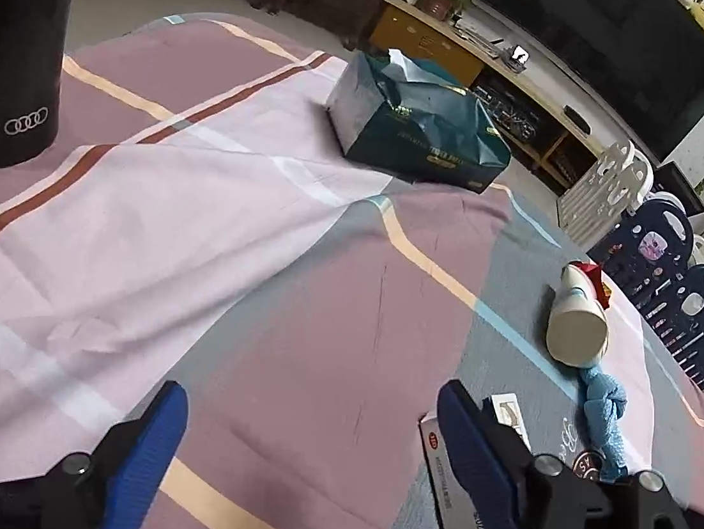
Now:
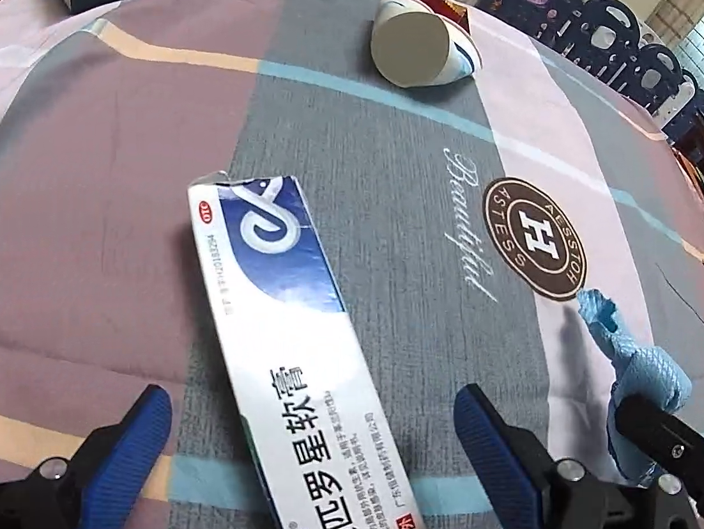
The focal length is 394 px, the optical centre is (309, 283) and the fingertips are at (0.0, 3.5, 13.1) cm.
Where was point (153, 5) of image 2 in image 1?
[422, 204]
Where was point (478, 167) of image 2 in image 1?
[578, 437]
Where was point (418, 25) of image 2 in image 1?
[591, 324]
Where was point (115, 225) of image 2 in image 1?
[370, 408]
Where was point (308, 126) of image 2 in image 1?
[496, 374]
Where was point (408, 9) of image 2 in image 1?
[590, 307]
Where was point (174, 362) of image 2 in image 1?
[385, 517]
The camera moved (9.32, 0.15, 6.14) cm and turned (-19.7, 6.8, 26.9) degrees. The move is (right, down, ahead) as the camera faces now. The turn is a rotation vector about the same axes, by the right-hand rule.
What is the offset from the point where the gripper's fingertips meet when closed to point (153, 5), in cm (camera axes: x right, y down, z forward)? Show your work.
In image 1: (422, 204)
Lens distortion: too large to triangulate
Depth by eye: about 18.7 cm
Right of the camera: about -9.9 cm
Down from the camera: about -17.5 cm
From the fingertips = (right, down, depth) - fingertips = (-9.9, -17.5, 18.7) - (0.0, 3.5, 13.1) = (-9.9, -21.0, 5.6) cm
Would the fingertips close on that exact spot? no
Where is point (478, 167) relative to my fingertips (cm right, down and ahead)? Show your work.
In image 1: (578, 437)
Lens distortion: too large to triangulate
Depth by eye: about 20.9 cm
Right of the camera: about 9.9 cm
Down from the camera: about -6.8 cm
From the fingertips = (right, down, depth) - fingertips = (9.9, -6.8, 20.9) - (0.0, 3.5, 13.1) = (9.9, -10.3, 7.8) cm
Would the fingertips close on that exact spot? no
